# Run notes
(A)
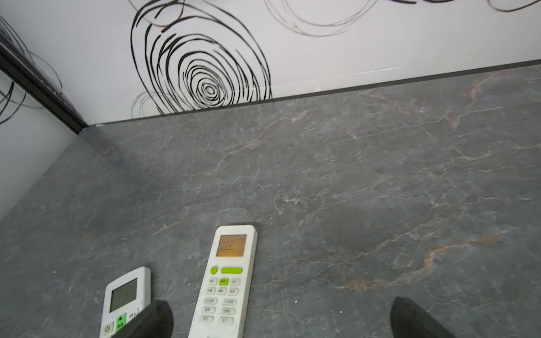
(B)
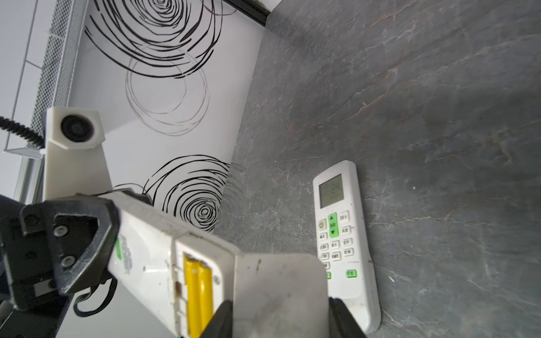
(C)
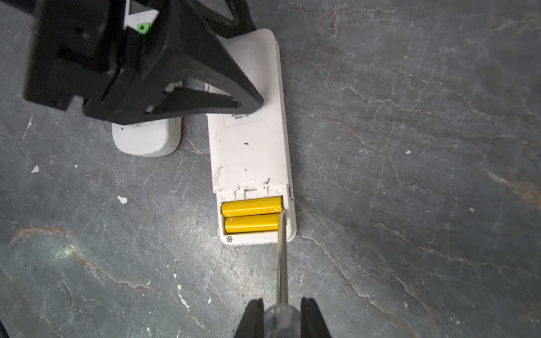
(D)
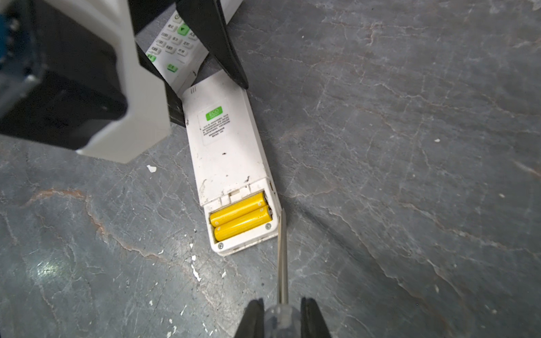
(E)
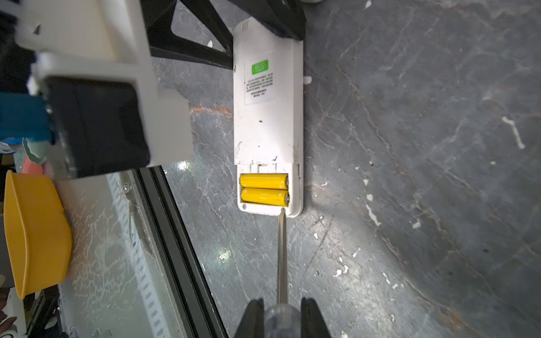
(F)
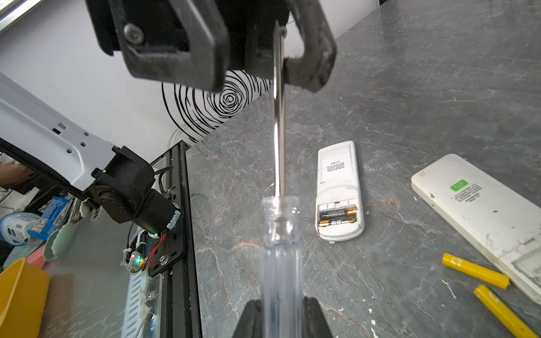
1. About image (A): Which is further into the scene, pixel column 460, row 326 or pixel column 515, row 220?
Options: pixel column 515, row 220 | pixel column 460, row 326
pixel column 515, row 220
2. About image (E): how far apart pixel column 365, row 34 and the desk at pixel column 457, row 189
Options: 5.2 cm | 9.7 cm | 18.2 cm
9.7 cm
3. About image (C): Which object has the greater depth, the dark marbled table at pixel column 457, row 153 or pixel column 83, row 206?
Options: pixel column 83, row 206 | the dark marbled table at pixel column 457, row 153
pixel column 83, row 206
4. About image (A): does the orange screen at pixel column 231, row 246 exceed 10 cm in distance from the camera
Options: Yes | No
Yes
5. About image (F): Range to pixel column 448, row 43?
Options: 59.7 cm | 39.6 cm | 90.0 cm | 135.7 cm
39.6 cm
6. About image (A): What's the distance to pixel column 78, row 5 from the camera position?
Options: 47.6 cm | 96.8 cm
47.6 cm
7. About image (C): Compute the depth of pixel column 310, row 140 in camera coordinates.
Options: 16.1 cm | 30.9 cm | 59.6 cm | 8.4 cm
16.1 cm
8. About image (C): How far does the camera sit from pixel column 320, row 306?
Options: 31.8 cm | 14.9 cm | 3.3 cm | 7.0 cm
14.9 cm
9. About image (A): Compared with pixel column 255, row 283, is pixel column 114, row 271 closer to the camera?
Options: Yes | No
No
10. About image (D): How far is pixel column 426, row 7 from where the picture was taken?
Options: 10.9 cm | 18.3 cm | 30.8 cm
18.3 cm
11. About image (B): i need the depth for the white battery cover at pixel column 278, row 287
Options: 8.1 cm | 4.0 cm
8.1 cm
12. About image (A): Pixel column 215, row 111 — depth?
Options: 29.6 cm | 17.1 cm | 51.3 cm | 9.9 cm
51.3 cm
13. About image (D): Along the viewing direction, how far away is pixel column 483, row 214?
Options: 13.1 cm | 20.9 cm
13.1 cm
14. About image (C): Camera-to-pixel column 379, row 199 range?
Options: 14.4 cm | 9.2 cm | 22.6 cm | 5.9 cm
14.4 cm
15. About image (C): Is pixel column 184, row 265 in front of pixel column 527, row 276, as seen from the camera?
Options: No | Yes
No
